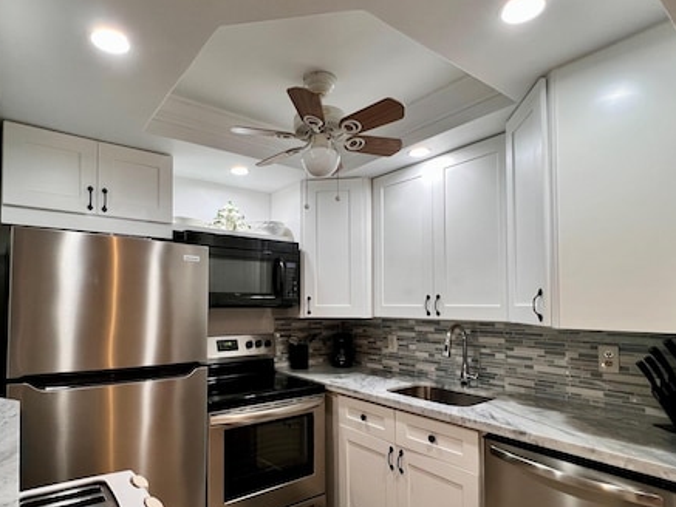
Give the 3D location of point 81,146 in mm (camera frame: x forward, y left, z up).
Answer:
(1991, 1278, 523)

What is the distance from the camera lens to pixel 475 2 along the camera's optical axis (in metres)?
1.27

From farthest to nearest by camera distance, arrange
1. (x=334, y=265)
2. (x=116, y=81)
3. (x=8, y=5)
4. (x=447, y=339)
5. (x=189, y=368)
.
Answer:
(x=334, y=265) > (x=447, y=339) > (x=189, y=368) > (x=116, y=81) > (x=8, y=5)

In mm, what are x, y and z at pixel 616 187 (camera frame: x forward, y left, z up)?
(1498, -911, 205)

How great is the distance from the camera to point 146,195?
2.17 meters

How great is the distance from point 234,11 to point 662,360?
6.10 ft

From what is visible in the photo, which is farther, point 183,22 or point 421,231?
point 421,231

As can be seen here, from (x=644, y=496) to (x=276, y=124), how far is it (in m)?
2.12

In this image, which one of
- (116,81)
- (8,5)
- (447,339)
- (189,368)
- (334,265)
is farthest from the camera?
(334,265)

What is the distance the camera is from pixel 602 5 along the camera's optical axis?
1.35 meters

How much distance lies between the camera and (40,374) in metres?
1.43

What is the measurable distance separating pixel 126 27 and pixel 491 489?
6.76 ft

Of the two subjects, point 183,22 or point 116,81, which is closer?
point 183,22

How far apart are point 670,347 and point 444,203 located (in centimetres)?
117

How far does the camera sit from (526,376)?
2.15 meters

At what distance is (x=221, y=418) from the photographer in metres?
1.90

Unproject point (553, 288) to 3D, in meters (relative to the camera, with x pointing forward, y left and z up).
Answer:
(1.64, -0.80, -0.14)

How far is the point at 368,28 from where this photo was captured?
4.99 ft

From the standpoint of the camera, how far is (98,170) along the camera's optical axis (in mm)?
2031

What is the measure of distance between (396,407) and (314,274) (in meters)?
1.07

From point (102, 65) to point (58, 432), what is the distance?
135cm

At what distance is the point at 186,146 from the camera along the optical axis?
218 centimetres

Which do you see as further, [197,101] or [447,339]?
[447,339]
